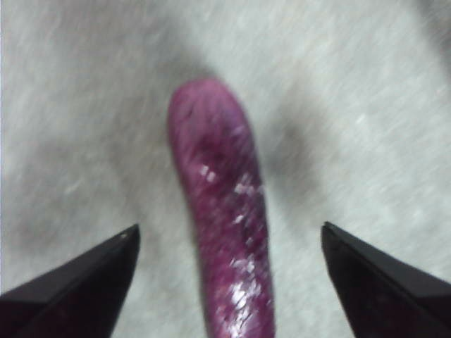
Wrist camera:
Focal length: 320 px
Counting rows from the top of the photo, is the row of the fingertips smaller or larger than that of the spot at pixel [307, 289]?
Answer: smaller
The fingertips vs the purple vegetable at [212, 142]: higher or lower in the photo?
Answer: lower
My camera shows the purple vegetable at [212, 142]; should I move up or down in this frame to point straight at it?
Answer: up
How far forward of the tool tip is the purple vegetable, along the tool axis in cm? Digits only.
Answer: 1.5
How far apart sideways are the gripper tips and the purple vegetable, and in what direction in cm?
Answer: 0.8 left
